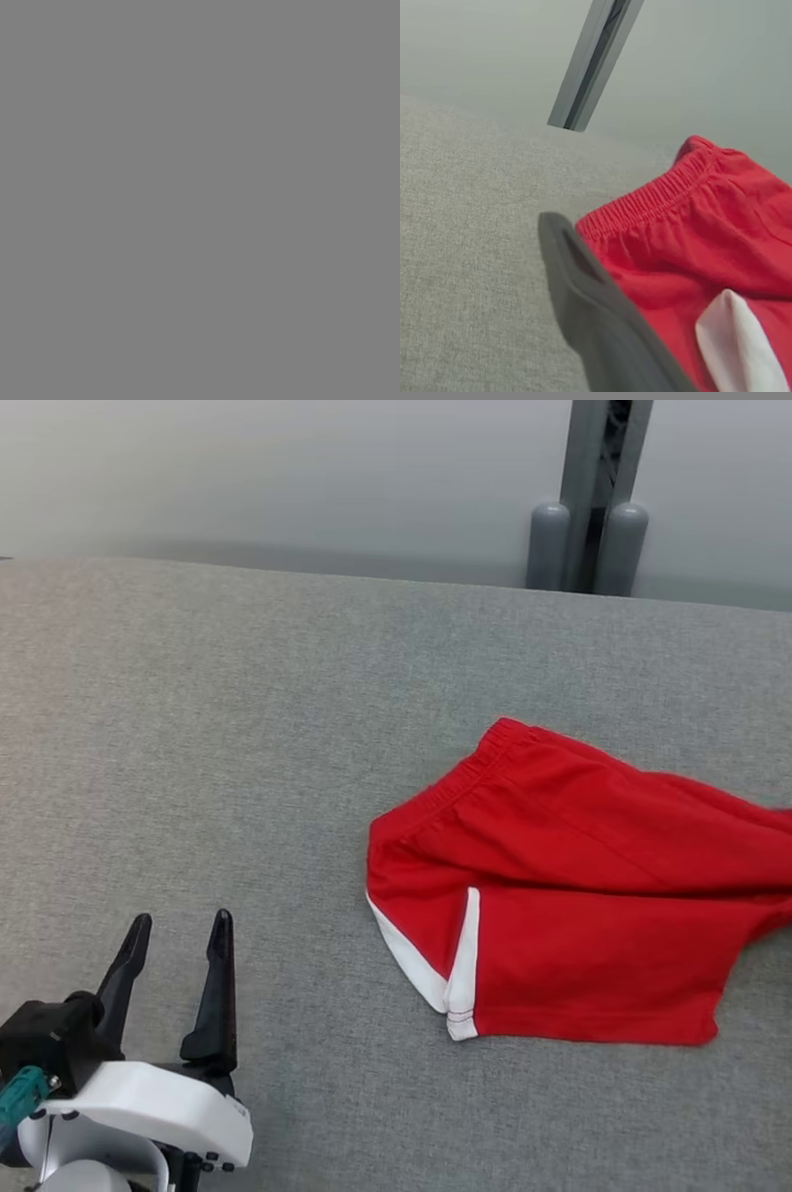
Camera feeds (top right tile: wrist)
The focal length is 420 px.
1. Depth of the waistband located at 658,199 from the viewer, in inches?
9.9 in
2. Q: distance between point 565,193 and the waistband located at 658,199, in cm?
8.8 cm
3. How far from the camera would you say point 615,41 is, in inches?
27.6 in
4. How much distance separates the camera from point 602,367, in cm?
7.2 cm
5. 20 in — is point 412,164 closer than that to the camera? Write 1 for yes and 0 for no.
1
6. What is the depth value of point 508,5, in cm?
62.1 cm
